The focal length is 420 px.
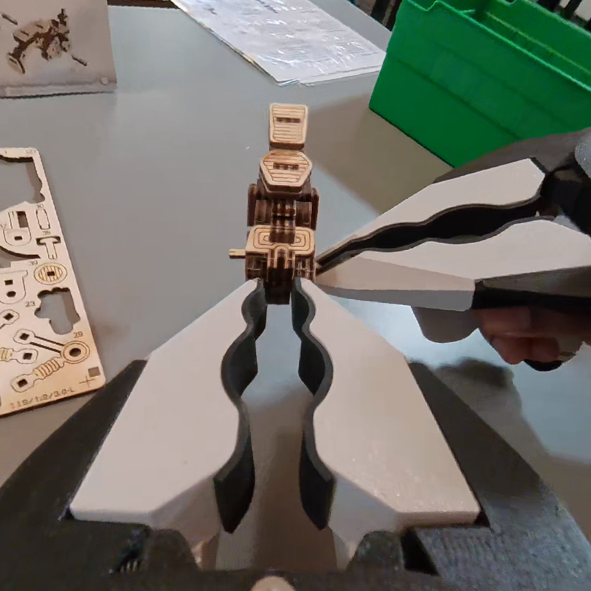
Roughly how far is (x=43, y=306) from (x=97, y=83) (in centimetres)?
19.7

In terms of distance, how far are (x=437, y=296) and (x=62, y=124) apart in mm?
261

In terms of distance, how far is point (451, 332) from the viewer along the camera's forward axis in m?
0.191

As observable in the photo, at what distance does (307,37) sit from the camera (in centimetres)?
50.9

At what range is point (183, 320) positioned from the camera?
206 mm

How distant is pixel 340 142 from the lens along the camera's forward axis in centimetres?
37.4

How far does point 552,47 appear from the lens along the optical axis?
0.477m

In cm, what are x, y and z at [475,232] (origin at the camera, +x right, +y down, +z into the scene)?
(7.5, -2.6, 18.1)

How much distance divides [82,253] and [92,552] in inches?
7.37

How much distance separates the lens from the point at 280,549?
0.153m

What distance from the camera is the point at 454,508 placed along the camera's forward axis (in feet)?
0.209

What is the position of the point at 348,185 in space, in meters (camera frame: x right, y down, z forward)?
(0.040, -0.085, 0.333)

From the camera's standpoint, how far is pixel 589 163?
0.552 ft

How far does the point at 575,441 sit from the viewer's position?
0.235m

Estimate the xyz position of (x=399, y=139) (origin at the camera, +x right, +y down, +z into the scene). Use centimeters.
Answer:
(9.8, -14.8, 41.3)
